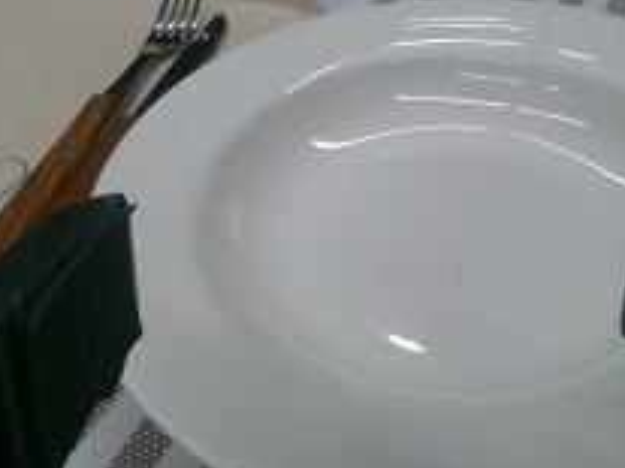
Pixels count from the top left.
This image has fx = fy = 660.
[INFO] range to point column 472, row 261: 19.7 cm.
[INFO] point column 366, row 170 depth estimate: 22.7 cm.
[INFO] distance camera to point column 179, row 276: 17.4 cm.
